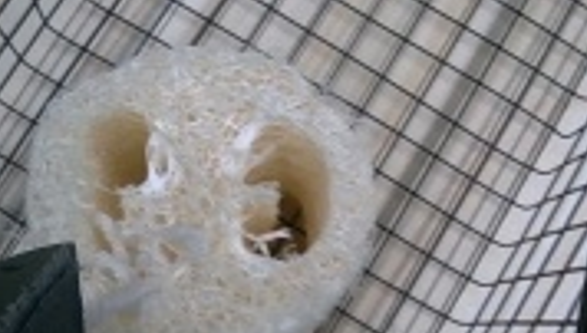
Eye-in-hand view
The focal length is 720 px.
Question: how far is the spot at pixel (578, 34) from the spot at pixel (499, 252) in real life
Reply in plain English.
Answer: The vector from the spot at pixel (499, 252) to the spot at pixel (578, 34) has a length of 73 mm.

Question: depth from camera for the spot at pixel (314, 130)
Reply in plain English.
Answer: The range from the camera to the spot at pixel (314, 130) is 130 mm.

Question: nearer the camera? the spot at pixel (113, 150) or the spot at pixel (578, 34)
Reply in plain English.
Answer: Looking at the spot at pixel (113, 150) and the spot at pixel (578, 34), what sits nearer the lens is the spot at pixel (113, 150).

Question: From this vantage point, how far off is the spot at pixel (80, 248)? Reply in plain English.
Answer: The estimated depth of the spot at pixel (80, 248) from the camera is 114 mm.

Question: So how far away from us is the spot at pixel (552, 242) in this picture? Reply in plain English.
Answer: Seen from the camera, the spot at pixel (552, 242) lies at a depth of 213 mm.

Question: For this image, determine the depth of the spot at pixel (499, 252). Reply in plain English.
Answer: The range from the camera to the spot at pixel (499, 252) is 211 mm.

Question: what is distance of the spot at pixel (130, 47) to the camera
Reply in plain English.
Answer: The image puts the spot at pixel (130, 47) at a depth of 211 mm.

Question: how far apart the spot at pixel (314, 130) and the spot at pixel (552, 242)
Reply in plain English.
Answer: The spot at pixel (552, 242) lies at a distance from the spot at pixel (314, 130) of about 114 mm.

